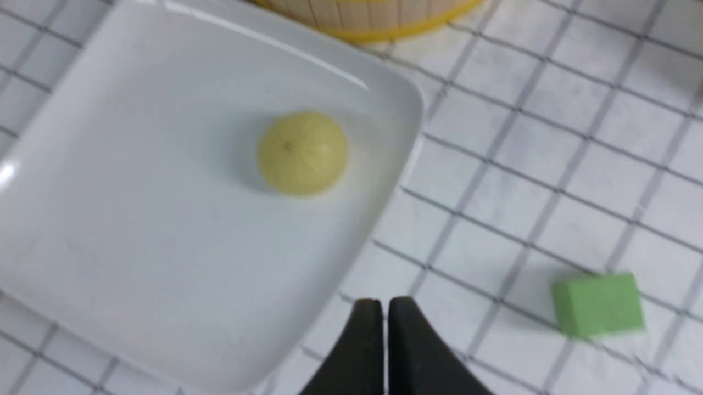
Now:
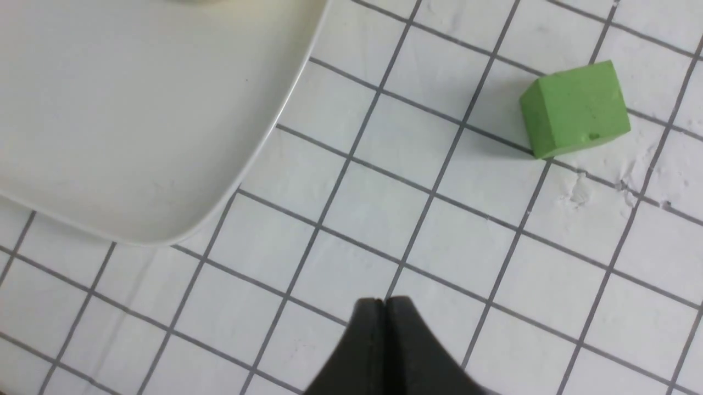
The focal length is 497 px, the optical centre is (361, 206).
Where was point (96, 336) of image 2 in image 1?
out of view
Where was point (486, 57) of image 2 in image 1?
[522, 246]
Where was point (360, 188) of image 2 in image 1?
hidden
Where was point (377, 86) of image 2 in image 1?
[424, 265]
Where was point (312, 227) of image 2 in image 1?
hidden
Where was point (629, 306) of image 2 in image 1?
out of view
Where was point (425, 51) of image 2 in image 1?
[468, 238]
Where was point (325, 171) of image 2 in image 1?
hidden
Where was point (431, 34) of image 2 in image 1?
[474, 224]
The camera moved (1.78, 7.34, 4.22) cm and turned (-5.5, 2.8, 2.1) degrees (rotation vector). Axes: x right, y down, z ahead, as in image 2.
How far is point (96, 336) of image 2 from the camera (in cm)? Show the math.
In image 1: out of view, so can't triangulate
Depth by eye ~ 26.9 cm
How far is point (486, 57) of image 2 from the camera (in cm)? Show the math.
In image 1: (522, 246)
Lens distortion: small
Corrected for the turn = (522, 246) rotated by (5.5, -2.8, -2.1) degrees = (496, 193)
Parallax in y = 193 - 57 = 136 px
Pixels from centre = 193 - 206 = -13 px
Depth = (focal length * move down - pixels from centre * move ahead) / parallax = (497 * 7.34 - (-13) * 4.22) / 136 = (3647.98 - (-54.86)) / 136 = 3702.84 / 136 = 27.2 cm
